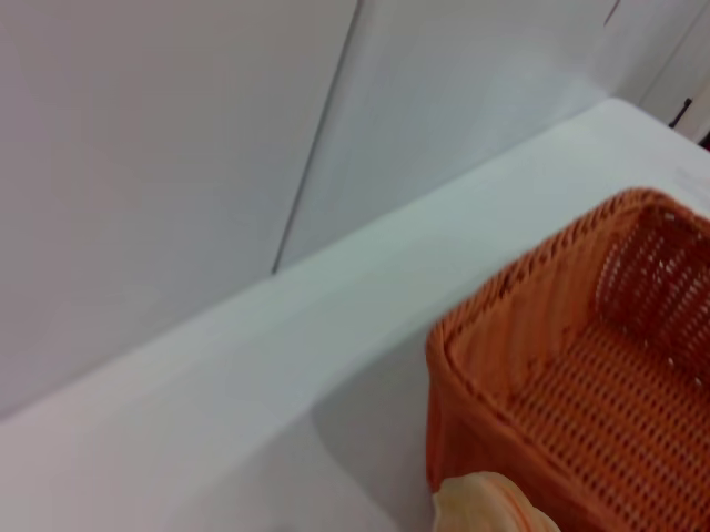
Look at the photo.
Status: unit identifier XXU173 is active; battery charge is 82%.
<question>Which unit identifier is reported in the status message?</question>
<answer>The reported unit identifier is XXU173.</answer>
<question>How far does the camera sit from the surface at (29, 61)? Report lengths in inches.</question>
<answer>9.1 in</answer>
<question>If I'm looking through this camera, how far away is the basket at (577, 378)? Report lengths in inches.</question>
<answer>18.7 in</answer>
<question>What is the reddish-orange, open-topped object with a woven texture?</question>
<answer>A basket.</answer>
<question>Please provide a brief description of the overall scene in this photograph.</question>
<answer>An empty reddish-orange woven basket rests on a plain white surface at the right of the view. Pale, smooth panels with a dark seam between them rise behind the surface. A cream-coloured object with an orange stripe is partly visible at the bottom edge.</answer>
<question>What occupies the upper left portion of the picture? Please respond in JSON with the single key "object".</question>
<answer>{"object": "pale vertical panel"}</answer>
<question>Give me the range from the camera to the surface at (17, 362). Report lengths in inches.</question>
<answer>13.3 in</answer>
